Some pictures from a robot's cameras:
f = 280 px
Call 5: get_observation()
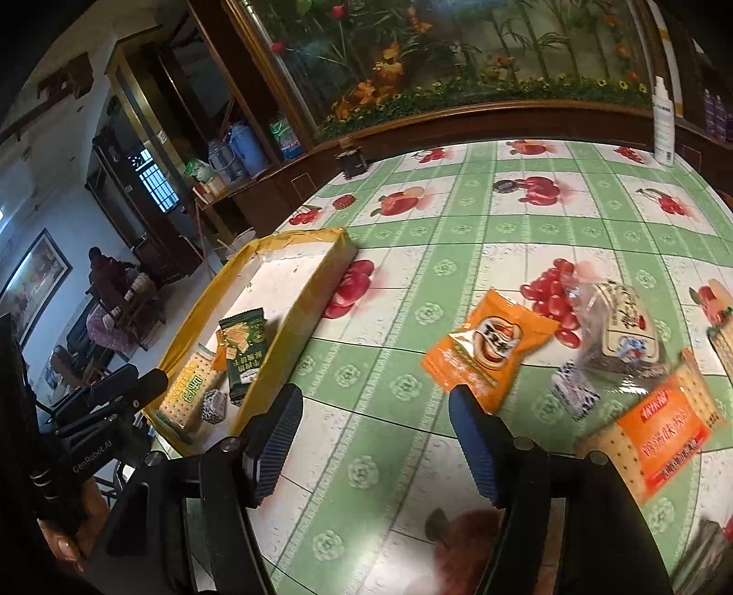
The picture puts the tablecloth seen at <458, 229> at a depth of two hundred ninety-eight millimetres.
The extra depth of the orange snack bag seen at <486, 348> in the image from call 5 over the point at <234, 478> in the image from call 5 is one hundred fifteen millimetres.
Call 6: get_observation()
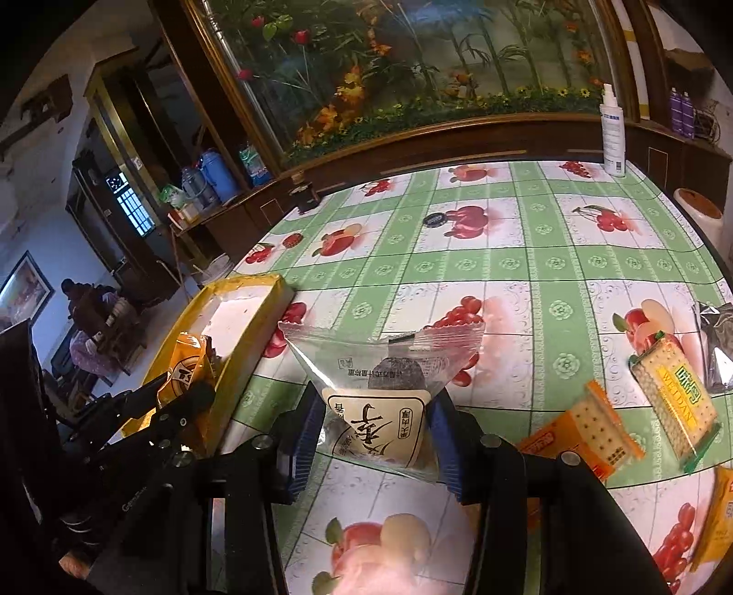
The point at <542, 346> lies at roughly one hundred ninety-eight millimetres from the camera.
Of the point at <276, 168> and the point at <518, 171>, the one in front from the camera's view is the point at <518, 171>.
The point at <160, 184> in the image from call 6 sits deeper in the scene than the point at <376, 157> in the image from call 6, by three hundred thirty-five millimetres.
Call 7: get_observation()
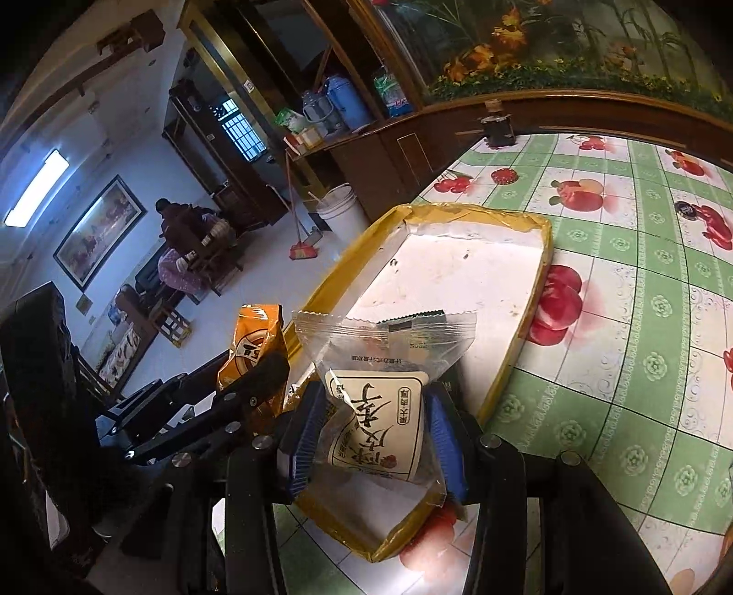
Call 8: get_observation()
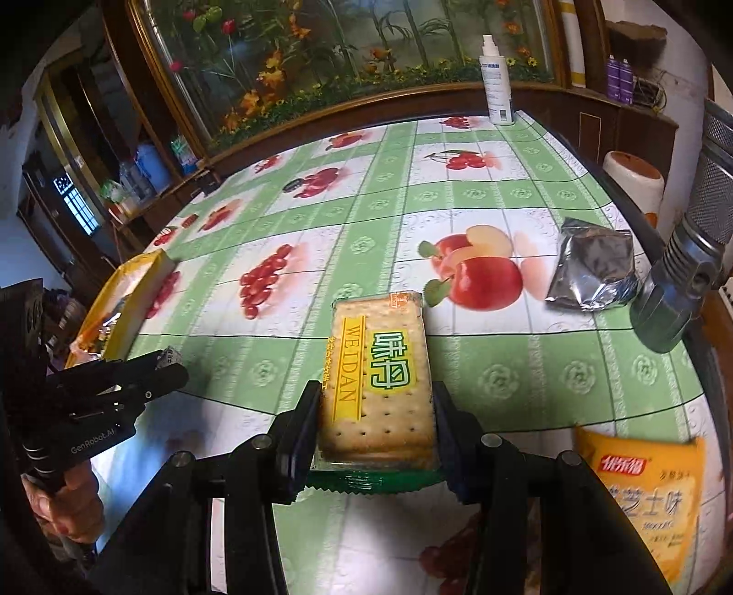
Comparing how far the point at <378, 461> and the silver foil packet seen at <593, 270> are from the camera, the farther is the silver foil packet seen at <593, 270>.
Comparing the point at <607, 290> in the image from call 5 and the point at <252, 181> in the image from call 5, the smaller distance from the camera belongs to the point at <607, 290> in the image from call 5.
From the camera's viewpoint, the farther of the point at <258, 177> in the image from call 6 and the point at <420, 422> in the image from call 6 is the point at <258, 177> in the image from call 6.
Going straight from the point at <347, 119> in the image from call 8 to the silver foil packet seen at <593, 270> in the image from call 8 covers one thousand one hundred ninety-seven millimetres.
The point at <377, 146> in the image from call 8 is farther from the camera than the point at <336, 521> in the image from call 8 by two hundred eighty-nine millimetres.
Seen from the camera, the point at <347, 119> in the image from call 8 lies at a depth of nine hundred eighty-six millimetres.
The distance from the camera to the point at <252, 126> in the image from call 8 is one thousand fifty-one millimetres.
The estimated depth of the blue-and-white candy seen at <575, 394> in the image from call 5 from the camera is one hundred twenty-nine millimetres.
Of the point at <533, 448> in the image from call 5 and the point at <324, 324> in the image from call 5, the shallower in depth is the point at <533, 448> in the image from call 5.
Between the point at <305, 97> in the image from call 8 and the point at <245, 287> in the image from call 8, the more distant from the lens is the point at <305, 97> in the image from call 8.
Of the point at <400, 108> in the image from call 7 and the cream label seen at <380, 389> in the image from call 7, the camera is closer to the cream label seen at <380, 389> in the image from call 7.
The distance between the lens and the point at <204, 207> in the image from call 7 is three thousand eight hundred thirty-nine millimetres.
